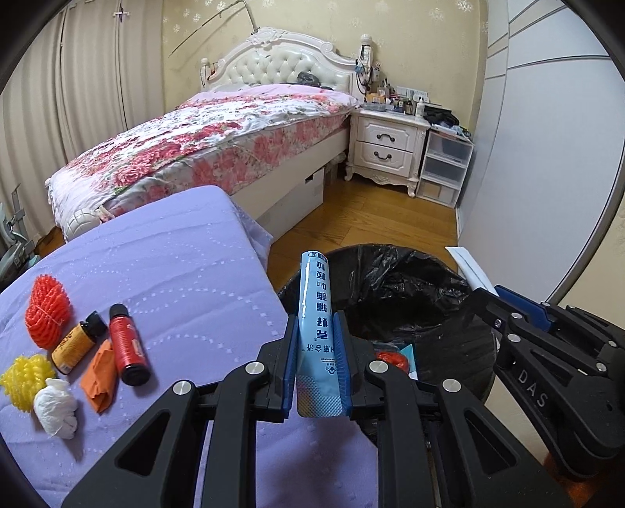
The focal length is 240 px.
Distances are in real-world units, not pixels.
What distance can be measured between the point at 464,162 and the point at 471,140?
0.767ft

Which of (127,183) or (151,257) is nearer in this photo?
(151,257)

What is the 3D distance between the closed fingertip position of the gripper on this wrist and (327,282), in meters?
0.025

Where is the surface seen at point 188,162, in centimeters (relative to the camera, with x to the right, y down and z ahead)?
(-34.6, -27.3, 54.7)

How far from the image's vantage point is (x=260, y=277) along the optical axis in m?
0.195

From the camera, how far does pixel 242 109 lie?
99.2 cm

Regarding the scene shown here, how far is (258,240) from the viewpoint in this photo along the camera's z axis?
37.9 centimetres

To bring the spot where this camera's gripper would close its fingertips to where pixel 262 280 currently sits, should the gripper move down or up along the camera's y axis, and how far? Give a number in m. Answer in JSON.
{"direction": "up", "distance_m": 0.020}

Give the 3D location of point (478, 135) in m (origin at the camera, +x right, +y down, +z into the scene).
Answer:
(1.100, -0.865, 1.172)

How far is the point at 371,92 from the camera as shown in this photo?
1516 mm

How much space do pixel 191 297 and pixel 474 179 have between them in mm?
1562

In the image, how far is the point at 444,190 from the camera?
4.913 ft

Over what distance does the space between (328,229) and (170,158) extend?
3.025 ft

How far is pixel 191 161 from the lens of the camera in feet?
1.811

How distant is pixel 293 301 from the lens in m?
0.285

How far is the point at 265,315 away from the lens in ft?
0.549

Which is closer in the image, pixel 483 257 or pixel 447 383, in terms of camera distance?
pixel 447 383

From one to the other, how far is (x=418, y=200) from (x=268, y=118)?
1215 mm

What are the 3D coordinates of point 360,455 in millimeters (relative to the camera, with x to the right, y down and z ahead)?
(25, 107, 100)

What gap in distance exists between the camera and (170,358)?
5.39 inches

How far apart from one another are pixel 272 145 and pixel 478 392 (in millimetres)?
961

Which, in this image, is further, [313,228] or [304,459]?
[313,228]

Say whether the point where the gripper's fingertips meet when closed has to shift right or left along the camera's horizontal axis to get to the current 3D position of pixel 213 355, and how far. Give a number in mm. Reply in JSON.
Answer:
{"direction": "left", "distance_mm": 68}

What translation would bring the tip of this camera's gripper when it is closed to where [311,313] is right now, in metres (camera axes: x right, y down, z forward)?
(-0.002, -0.010, -0.014)

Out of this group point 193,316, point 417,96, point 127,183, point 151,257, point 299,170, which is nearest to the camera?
point 193,316

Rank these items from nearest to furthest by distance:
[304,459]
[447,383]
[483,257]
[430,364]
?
[447,383] → [304,459] → [430,364] → [483,257]

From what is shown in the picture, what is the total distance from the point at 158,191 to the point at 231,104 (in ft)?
3.945
